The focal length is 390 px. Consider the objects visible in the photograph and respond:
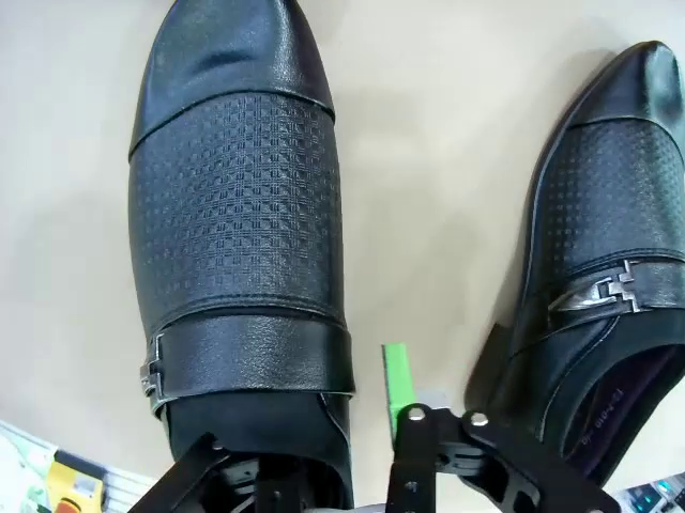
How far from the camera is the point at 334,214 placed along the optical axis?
0.14m

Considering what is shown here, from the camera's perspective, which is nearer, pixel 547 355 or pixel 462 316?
pixel 547 355

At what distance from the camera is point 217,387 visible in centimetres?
10.7

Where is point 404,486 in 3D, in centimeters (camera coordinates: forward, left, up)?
(7.7, -1.3, -5.0)

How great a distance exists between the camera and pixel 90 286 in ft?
0.58

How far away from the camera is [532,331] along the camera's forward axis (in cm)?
17.2

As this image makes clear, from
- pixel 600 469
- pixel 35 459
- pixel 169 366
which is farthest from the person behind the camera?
pixel 35 459

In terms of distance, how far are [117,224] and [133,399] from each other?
0.11 metres

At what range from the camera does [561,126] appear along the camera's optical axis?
0.600ft

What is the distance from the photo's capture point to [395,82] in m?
0.17

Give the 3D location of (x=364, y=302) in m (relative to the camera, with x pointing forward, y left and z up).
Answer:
(0.201, -0.010, -0.021)

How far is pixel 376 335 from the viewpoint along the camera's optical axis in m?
0.21

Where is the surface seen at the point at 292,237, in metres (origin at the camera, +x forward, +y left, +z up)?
(0.125, 0.017, 0.008)

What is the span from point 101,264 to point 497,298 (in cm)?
21.8

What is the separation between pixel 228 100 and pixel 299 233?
0.176 feet

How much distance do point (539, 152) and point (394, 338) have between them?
0.427 feet

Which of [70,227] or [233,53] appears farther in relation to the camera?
[70,227]

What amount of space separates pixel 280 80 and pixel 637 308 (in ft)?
0.55

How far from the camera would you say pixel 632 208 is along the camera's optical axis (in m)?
0.14

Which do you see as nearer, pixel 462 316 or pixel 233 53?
pixel 233 53

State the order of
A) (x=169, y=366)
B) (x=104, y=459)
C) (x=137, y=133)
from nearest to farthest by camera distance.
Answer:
(x=169, y=366) < (x=137, y=133) < (x=104, y=459)

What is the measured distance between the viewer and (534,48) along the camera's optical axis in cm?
16.8

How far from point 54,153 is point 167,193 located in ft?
0.31
